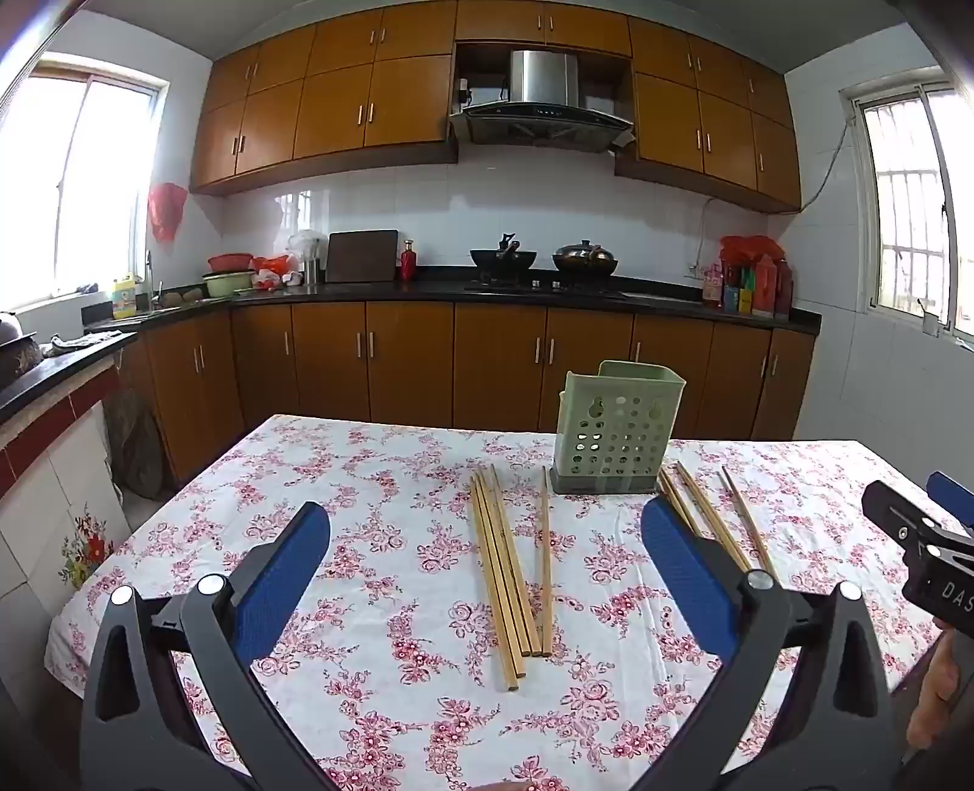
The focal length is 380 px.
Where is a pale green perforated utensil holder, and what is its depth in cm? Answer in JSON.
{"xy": [616, 415], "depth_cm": 37.5}
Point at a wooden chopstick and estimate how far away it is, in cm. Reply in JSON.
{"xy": [498, 493], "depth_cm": 40.1}
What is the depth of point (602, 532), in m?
0.343
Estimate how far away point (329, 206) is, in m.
1.862
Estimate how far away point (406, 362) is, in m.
1.560
